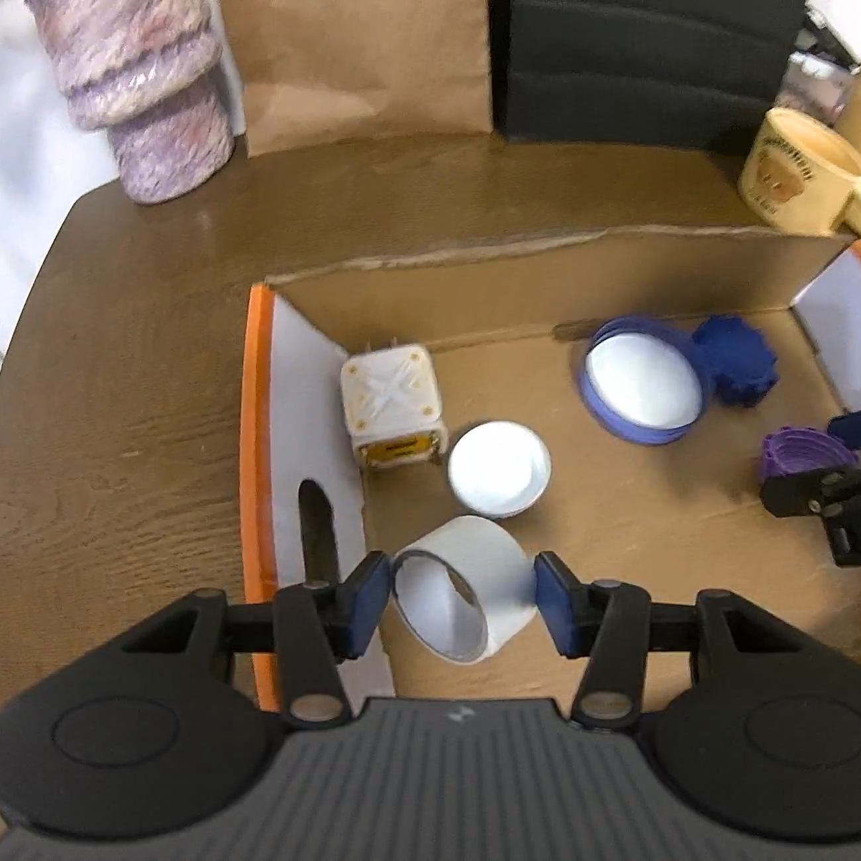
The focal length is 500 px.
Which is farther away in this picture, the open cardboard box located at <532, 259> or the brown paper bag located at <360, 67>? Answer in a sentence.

The brown paper bag is deeper.

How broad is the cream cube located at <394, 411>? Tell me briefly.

4.0 centimetres

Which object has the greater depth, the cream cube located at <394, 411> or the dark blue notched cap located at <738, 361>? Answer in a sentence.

I'd go with the dark blue notched cap.

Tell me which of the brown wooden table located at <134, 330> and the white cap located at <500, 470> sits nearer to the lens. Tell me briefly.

Closer: the white cap

